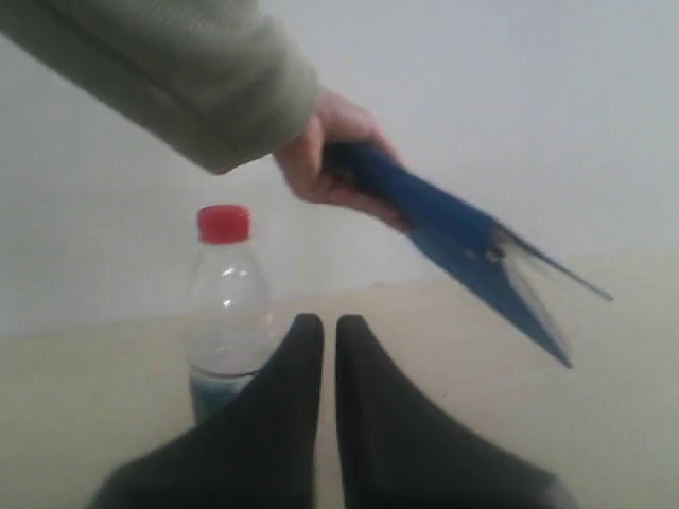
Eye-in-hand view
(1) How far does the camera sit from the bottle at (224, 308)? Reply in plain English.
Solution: The estimated depth of the bottle at (224, 308) from the camera is 33.5 centimeters.
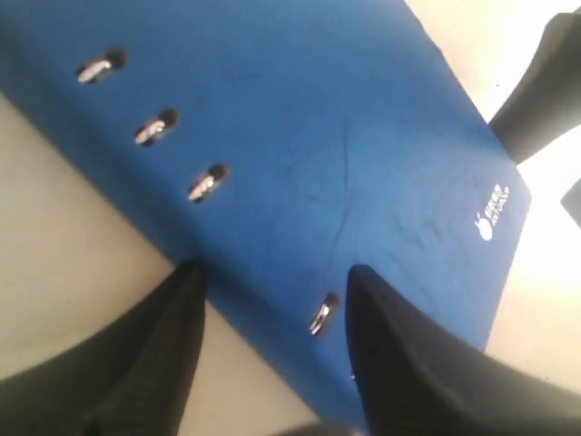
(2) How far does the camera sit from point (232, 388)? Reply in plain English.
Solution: The estimated depth of point (232, 388) from the camera is 13.7 centimeters.
